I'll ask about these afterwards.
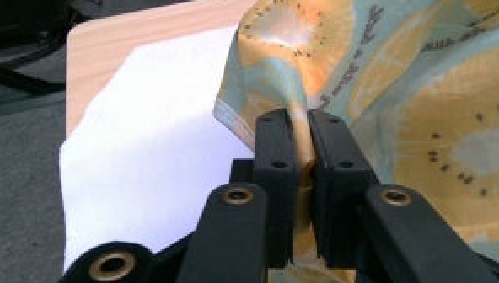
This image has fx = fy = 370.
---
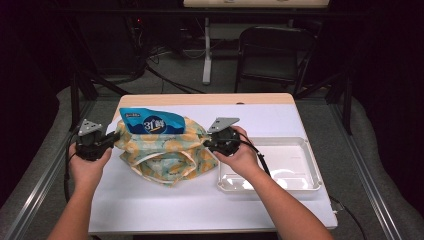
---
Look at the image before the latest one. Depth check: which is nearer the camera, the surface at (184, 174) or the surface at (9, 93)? the surface at (184, 174)
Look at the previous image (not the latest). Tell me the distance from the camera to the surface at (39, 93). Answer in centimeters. 124.2 centimetres
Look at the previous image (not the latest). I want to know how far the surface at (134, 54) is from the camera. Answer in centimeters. 35.8 centimetres
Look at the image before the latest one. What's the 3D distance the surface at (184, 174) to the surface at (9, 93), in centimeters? 127.2 centimetres
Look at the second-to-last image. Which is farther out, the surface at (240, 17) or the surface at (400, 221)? the surface at (240, 17)
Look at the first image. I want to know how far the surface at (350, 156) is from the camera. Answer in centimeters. 8.6 centimetres
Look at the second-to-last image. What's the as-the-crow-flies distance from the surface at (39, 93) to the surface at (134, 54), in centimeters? 105.8 centimetres
